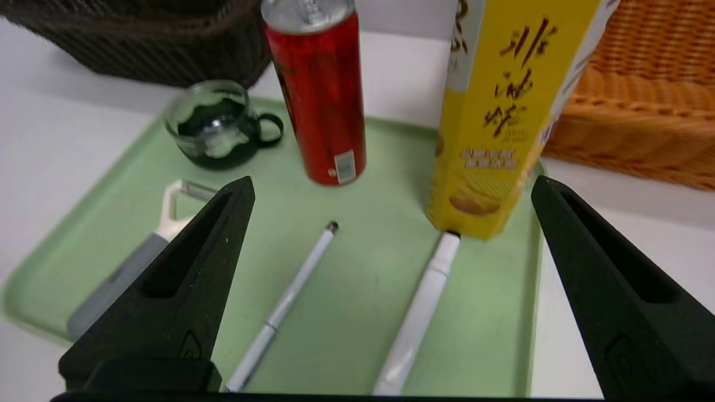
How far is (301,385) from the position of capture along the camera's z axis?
0.768ft

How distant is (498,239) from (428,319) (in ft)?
0.304

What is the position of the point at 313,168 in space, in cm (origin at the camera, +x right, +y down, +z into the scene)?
(-3.9, -3.1, 30.6)

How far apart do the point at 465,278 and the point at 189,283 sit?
229 millimetres

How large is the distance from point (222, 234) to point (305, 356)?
17.4 centimetres

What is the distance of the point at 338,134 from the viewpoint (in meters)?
0.265

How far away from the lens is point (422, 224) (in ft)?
0.998

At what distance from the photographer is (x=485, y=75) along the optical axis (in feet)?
0.539

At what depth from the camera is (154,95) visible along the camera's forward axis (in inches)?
16.56

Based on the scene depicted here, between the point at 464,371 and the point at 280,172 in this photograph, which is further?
the point at 280,172

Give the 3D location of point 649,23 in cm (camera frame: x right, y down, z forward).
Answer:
(26.9, -17.0, 33.6)

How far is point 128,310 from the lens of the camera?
0.073 metres

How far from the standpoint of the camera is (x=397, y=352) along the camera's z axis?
234mm

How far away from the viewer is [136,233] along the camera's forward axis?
1.017ft

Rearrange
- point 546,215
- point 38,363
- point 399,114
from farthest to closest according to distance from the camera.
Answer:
point 399,114
point 38,363
point 546,215

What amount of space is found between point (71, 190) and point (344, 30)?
0.312m

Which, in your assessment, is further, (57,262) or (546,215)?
(57,262)

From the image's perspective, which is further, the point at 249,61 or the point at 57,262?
the point at 249,61

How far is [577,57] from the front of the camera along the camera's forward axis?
0.147 meters

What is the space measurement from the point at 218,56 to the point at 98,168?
16.5 centimetres

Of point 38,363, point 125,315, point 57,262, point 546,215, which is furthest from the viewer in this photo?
point 57,262

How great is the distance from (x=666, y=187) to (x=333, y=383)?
0.326 meters

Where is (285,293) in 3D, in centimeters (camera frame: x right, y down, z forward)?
(-5.6, 6.5, 27.1)
